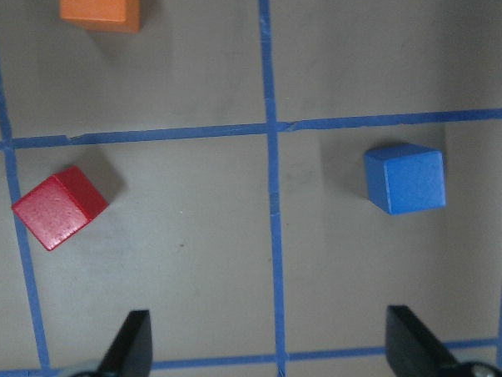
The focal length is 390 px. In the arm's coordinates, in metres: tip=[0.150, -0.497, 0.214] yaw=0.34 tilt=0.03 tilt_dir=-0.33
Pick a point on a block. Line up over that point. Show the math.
Block: pixel (64, 203)
Spot straight below the gripper: (244, 207)
Offset right in the picture ~ -0.151 m
Offset up in the picture ~ 0.018 m
Picture right, in the arm's axes = (cos(yaw), sin(yaw)) = (cos(0.34), sin(0.34)) = (0.943, 0.333)
Picture up, in the arm's axes = (-sin(yaw), cos(yaw)) = (-0.333, 0.943)
Move = offset right * picture right + offset up * picture up = -0.151 * (0.943, 0.333) + 0.018 * (-0.333, 0.943) = (-0.148, -0.033) m
Goal = tip + move = (0.150, -0.497) + (-0.148, -0.033) = (0.002, -0.530) m
Distance to move = sqrt((-0.148)**2 + (-0.033)**2) = 0.152 m
Lined up before moving (within 0.02 m)? 0.152 >= 0.02, so no
